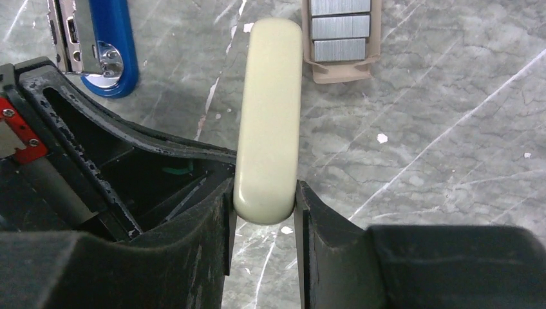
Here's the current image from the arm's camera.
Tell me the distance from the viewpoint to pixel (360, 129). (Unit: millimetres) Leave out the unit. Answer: 187
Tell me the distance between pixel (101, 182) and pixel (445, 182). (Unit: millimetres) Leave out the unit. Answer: 203
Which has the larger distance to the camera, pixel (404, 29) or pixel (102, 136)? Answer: pixel (404, 29)
